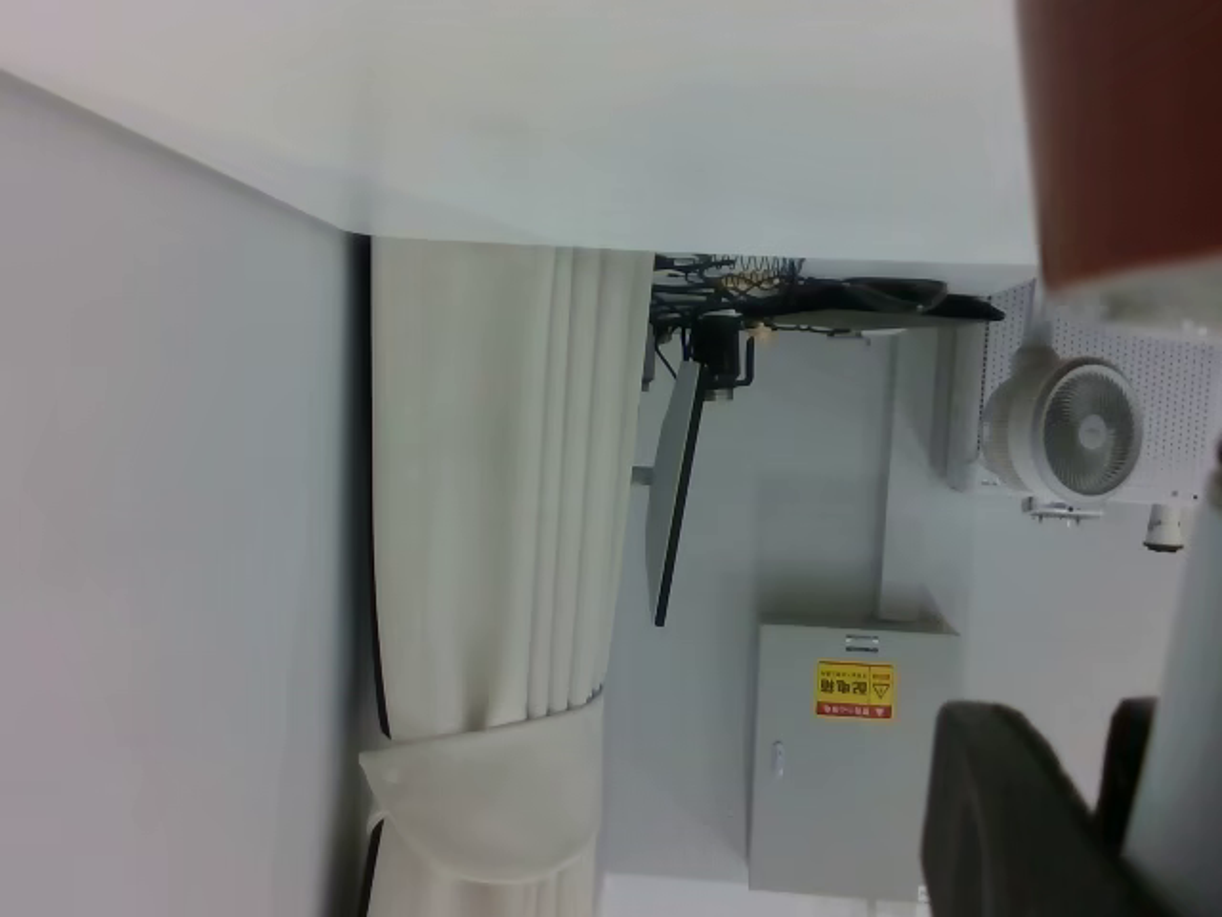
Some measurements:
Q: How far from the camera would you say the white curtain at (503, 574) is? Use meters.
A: Around 0.737 m.
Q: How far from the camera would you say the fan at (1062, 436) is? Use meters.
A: Around 2.838 m.
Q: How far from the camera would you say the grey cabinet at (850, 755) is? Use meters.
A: Around 3.280 m.
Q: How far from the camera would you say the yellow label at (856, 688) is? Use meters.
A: Around 3.265 m.
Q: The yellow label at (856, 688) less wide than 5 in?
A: No
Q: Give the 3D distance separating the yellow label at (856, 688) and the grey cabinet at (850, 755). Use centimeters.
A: Approximately 19.1 cm.
